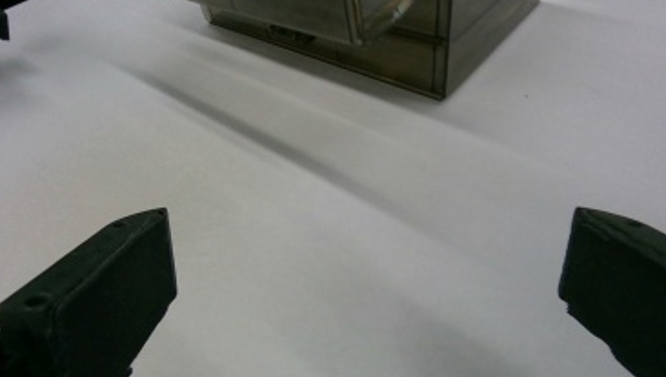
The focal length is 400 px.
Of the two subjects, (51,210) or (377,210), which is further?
(51,210)

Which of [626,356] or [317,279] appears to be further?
[317,279]

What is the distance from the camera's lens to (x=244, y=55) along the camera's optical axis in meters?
0.305

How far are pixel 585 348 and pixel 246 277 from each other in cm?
13.0

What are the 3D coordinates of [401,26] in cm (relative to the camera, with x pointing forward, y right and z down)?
(21.4, 3.7, -8.7)

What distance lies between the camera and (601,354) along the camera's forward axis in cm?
13.1

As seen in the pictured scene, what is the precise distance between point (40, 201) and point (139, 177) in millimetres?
60

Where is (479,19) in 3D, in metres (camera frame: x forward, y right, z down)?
(0.219, 0.081, -0.093)

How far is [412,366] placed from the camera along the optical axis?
0.138 m

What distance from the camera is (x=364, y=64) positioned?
25.5 cm

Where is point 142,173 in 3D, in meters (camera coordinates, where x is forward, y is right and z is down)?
(0.230, -0.111, -0.008)

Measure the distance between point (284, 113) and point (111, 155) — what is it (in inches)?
4.40

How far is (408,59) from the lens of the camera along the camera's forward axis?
8.91 inches

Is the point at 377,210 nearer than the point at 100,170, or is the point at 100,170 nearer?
the point at 377,210

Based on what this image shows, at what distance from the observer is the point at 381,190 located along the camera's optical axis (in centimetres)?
19.3

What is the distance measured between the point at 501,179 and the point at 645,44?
0.470 feet

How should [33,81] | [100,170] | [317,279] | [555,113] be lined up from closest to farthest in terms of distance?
[317,279]
[555,113]
[100,170]
[33,81]

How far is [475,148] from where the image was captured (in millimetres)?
202

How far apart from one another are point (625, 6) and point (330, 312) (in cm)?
28.4

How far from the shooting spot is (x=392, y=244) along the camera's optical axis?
0.172 m

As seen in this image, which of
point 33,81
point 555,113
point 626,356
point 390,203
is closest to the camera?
point 626,356

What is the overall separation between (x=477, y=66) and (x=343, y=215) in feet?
0.445

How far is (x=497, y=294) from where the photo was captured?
15.0 centimetres
